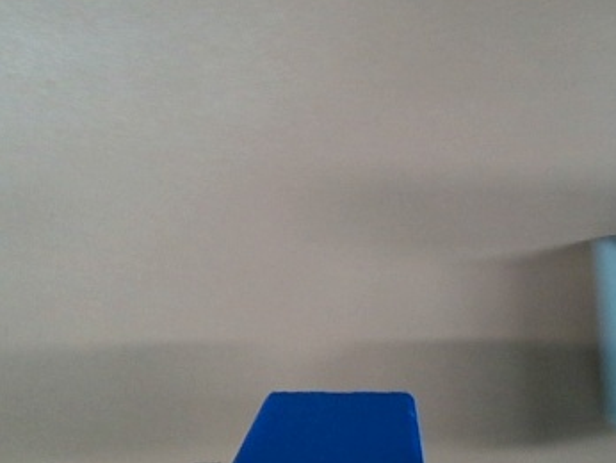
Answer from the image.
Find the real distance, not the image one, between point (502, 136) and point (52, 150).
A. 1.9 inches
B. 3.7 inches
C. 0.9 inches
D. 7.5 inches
D
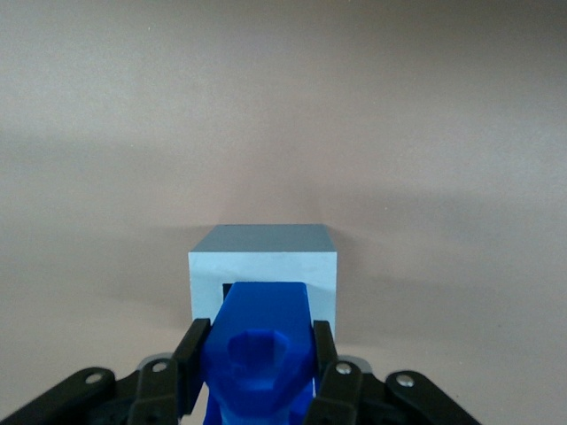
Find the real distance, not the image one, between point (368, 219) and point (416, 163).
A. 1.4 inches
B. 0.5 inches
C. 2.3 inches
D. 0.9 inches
C
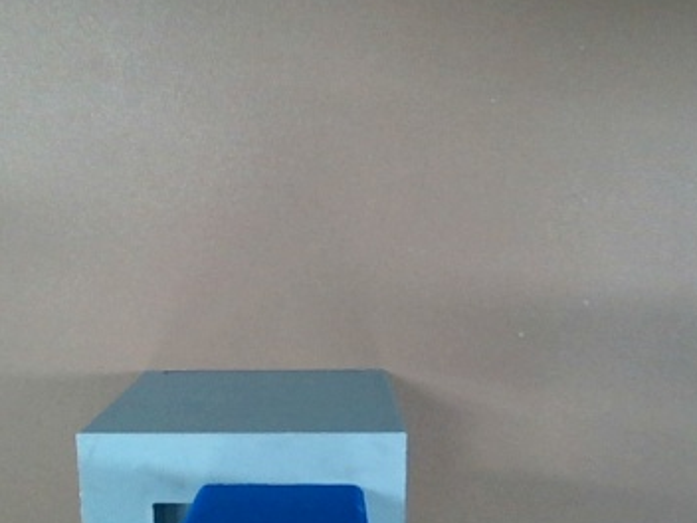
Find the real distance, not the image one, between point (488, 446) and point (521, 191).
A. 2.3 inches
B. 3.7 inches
B
